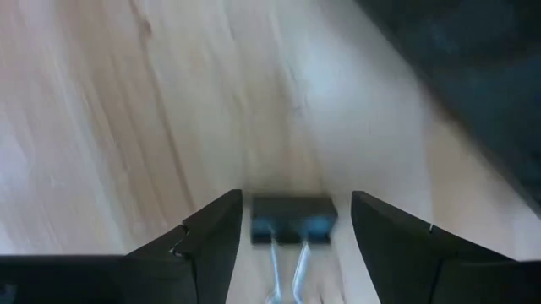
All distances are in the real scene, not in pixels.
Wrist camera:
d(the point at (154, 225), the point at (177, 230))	45 mm
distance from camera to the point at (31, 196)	105 mm
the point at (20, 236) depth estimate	108 mm
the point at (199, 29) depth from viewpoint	96 mm
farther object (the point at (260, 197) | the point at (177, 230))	The point at (260, 197)
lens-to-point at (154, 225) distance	108 mm
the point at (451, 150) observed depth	106 mm
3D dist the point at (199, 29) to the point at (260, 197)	65 mm
